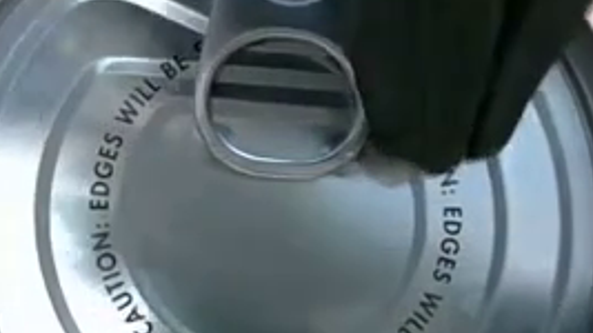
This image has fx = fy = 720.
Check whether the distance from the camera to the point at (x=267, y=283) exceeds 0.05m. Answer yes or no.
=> yes
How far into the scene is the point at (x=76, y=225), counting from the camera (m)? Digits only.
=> 0.079
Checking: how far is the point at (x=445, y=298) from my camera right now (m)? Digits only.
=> 0.081
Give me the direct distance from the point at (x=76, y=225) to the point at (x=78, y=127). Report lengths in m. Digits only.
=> 0.011
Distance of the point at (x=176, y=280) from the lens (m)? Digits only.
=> 0.079
